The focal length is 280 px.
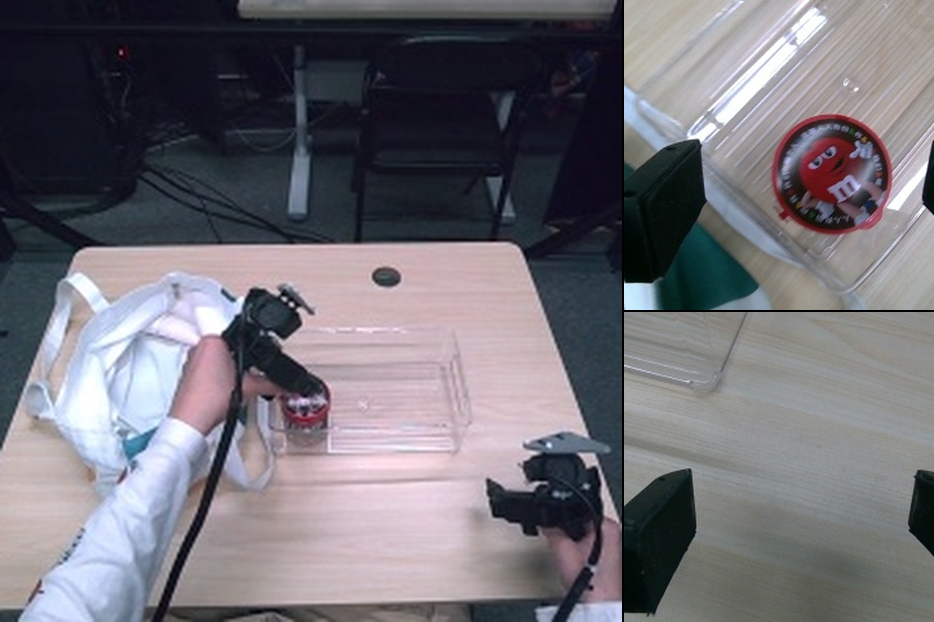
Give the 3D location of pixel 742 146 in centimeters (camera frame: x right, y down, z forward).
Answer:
(-3.0, -0.7, 23.3)

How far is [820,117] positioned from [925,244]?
14.8 centimetres

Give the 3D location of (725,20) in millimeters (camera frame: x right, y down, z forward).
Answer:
(-47, -120, 252)

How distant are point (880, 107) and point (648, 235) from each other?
0.696ft

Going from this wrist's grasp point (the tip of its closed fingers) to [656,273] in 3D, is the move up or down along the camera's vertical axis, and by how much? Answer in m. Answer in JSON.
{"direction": "down", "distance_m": 0.029}

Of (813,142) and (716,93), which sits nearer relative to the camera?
(813,142)

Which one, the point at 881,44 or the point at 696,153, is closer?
the point at 696,153

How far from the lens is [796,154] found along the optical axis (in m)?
0.150

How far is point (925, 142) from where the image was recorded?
23.1 cm

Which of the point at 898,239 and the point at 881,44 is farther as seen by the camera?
the point at 881,44

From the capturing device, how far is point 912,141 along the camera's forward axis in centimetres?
23.1

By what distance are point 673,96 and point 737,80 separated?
0.055 meters

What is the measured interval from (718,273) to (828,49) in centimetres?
19.8

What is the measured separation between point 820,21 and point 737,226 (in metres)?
0.192

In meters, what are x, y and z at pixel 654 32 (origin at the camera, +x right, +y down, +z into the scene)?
(-0.109, -0.107, 0.251)

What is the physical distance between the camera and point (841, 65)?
0.242 metres

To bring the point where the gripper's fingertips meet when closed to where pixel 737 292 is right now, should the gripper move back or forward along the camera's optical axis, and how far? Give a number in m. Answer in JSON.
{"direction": "forward", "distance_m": 0.062}

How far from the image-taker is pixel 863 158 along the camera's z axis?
0.483 feet

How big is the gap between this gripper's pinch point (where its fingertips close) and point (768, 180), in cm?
12.1

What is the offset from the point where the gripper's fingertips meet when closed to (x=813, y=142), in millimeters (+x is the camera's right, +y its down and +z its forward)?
(2, -9, 40)

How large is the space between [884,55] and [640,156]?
0.738 feet

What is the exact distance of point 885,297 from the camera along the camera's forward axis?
21.3cm

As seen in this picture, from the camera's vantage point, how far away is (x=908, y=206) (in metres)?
0.223

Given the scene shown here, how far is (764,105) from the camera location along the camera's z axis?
0.781ft

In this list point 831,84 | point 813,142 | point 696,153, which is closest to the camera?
point 696,153

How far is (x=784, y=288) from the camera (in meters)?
0.215

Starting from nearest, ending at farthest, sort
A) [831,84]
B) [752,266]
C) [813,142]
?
[813,142] → [752,266] → [831,84]
